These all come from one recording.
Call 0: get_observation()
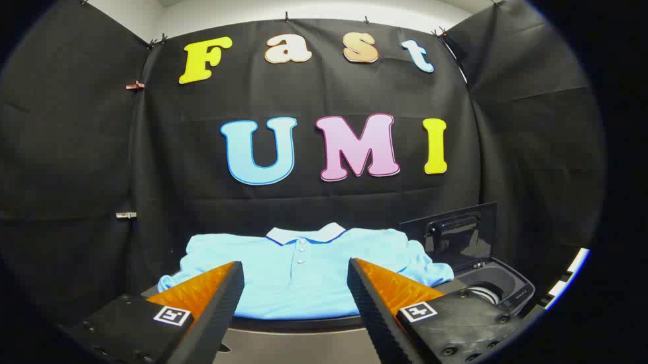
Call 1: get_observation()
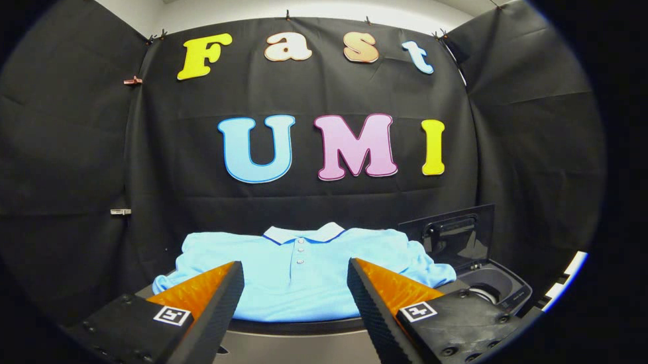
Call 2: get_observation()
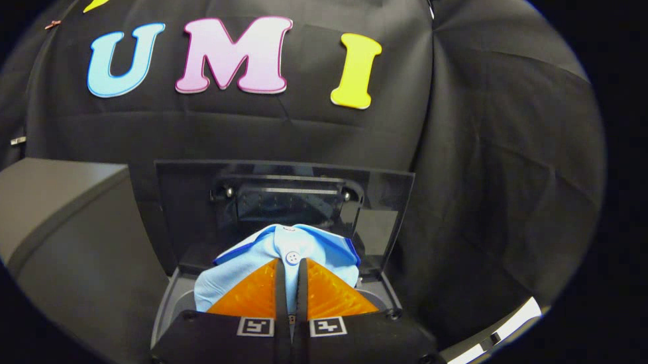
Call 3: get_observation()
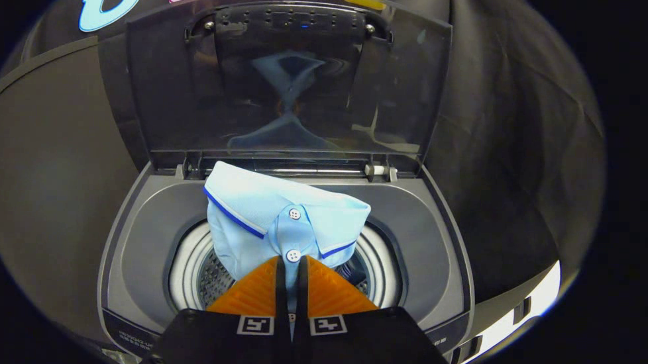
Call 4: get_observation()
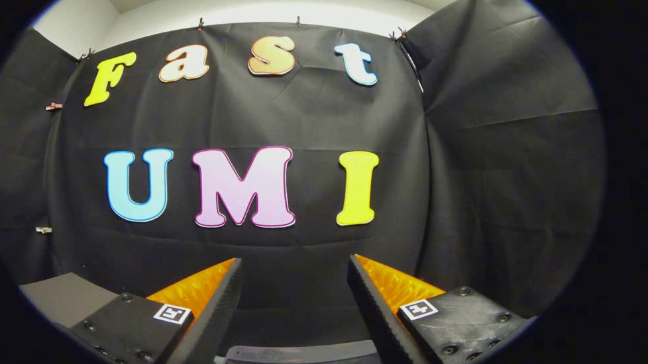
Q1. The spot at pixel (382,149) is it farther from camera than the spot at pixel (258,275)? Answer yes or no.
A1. Yes

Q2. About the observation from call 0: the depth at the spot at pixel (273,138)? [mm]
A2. The spot at pixel (273,138) sits about 865 mm away.

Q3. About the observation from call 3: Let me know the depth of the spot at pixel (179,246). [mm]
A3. The spot at pixel (179,246) sits about 236 mm away.

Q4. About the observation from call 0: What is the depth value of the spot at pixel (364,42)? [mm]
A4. I'd say 923 mm.

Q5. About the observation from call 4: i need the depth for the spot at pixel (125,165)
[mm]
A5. 557 mm.

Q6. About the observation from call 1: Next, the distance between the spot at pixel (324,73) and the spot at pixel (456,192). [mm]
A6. Around 939 mm, point to point.

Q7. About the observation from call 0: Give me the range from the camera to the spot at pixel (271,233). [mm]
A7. About 448 mm from the camera.

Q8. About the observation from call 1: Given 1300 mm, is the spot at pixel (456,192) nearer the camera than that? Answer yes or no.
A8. Yes

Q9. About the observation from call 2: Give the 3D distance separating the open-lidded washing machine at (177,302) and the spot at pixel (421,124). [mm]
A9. That's roughly 957 mm.

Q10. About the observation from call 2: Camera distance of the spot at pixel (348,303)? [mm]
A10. The depth is 87 mm.

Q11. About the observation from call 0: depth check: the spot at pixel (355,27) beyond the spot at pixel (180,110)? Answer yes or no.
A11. Yes

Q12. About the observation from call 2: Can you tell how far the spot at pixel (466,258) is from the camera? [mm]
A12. Roughly 602 mm.

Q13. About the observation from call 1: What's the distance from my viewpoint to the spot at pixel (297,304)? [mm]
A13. The camera is 205 mm from the spot at pixel (297,304).

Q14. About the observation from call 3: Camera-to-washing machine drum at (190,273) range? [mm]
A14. Around 217 mm.

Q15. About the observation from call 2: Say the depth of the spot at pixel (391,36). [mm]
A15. Looks like 611 mm.

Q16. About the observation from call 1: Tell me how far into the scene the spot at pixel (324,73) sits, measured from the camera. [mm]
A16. The depth is 888 mm.

